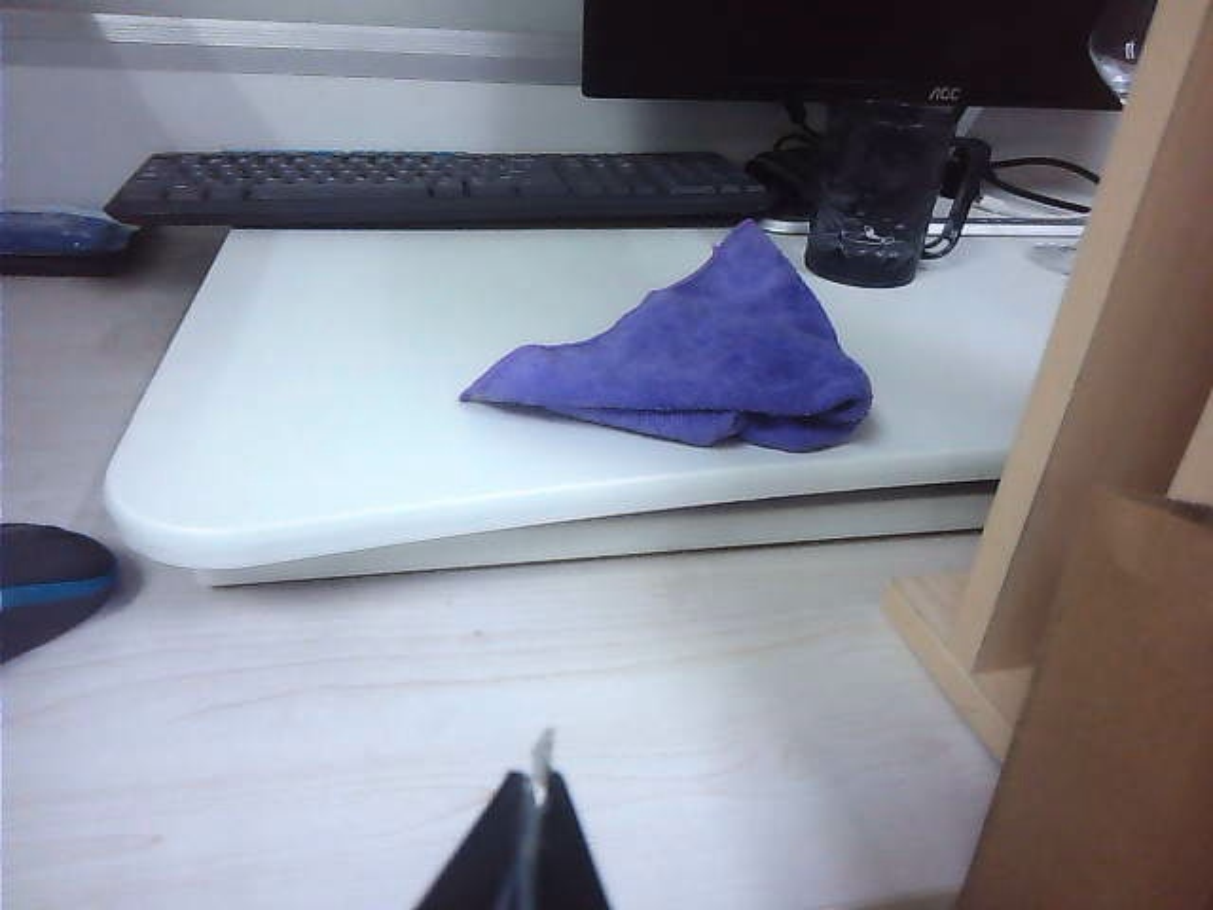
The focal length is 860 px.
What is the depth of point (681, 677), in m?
0.33
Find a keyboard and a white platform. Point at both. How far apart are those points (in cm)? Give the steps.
Keyboard: at (199, 188), depth: about 57.1 cm
White platform: at (300, 436), depth: about 35.1 cm
Gap in the image plane: about 22.4 cm
Depth gap = 57.1 - 35.1 = 22.0 cm
Total distance = sqrt(gap in the image plane^2 + depth gap^2) = sqrt(22.4^2 + 22.0^2) = 31.4 cm
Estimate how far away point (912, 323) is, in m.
0.49
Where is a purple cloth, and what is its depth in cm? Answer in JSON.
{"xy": [730, 351], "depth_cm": 36.4}
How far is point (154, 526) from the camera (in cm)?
29.9
